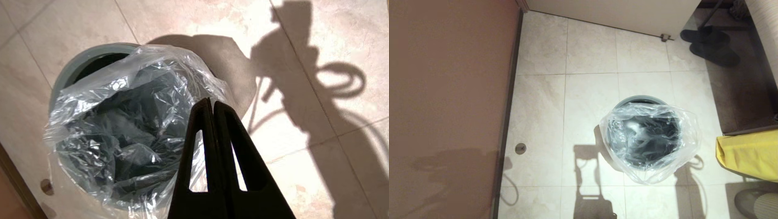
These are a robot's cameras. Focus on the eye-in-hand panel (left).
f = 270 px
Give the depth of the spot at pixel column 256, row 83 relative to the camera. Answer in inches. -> Its depth is about 22.3 inches.
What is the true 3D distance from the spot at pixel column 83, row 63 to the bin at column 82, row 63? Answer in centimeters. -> It comes to 0.3 centimeters.
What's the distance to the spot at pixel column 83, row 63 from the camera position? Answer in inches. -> I'd estimate 14.4 inches.
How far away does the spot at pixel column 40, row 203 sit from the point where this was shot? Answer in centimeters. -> 86.8 centimeters.
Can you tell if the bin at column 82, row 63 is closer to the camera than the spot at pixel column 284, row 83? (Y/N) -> Y
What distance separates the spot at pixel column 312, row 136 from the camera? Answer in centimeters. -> Roughly 55.6 centimeters.
